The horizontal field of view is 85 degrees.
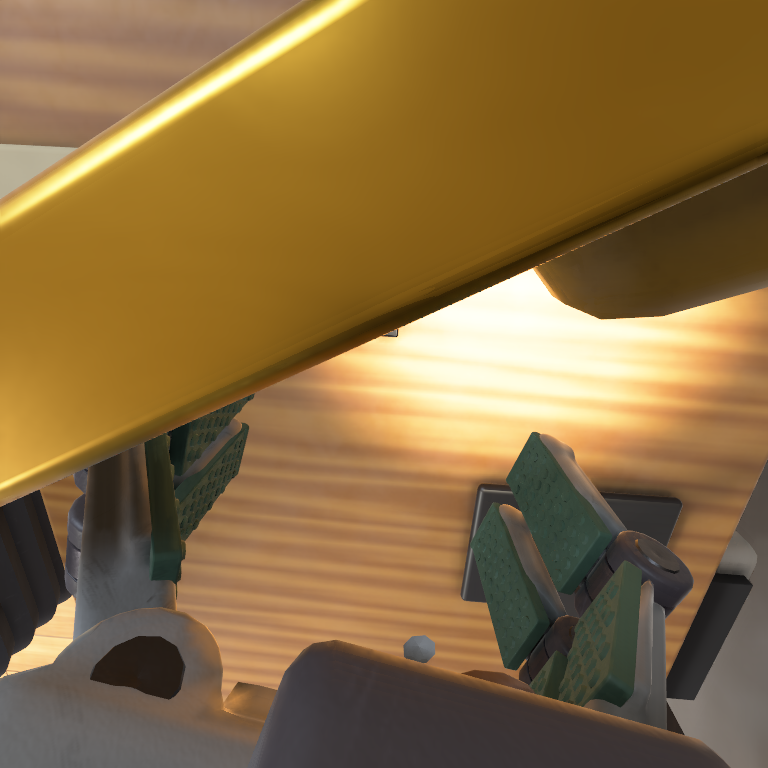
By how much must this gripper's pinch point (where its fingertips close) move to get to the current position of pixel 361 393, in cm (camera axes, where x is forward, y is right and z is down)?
(22.5, -1.7, -1.8)

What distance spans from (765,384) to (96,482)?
17.45 inches

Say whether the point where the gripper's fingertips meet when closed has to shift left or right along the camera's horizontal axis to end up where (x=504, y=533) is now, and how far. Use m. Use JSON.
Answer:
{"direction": "right", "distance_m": 0.040}

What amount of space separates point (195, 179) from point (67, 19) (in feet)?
1.27

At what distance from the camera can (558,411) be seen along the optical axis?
355 millimetres

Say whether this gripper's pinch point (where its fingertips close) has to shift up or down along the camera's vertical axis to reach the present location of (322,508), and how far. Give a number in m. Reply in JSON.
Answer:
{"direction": "down", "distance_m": 0.094}

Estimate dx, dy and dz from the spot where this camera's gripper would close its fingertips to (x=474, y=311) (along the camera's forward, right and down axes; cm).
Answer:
(19.4, 7.2, -8.3)

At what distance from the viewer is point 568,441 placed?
0.36 m

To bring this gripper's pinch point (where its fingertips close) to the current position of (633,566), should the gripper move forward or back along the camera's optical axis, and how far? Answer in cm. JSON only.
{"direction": "back", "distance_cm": 4.7}

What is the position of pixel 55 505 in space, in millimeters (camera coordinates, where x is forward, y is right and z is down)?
(423, -330, 122)

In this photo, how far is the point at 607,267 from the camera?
68 millimetres

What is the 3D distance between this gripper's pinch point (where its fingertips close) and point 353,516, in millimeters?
294

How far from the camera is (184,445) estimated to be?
91 mm

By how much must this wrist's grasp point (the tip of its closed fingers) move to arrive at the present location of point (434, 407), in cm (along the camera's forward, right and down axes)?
(22.6, 4.5, -0.6)

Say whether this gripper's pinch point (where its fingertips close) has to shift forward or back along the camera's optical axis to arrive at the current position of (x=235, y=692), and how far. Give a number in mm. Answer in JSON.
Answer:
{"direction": "back", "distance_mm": 88}

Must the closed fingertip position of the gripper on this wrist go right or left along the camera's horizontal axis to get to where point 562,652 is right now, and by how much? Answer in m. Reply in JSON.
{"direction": "right", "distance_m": 0.044}

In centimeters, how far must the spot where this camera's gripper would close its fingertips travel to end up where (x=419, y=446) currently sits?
24.6

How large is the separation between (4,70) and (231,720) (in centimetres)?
42.0

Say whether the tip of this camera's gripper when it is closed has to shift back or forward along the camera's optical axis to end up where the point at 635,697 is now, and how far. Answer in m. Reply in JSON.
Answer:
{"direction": "back", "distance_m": 0.073}

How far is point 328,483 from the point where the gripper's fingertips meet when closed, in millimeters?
275
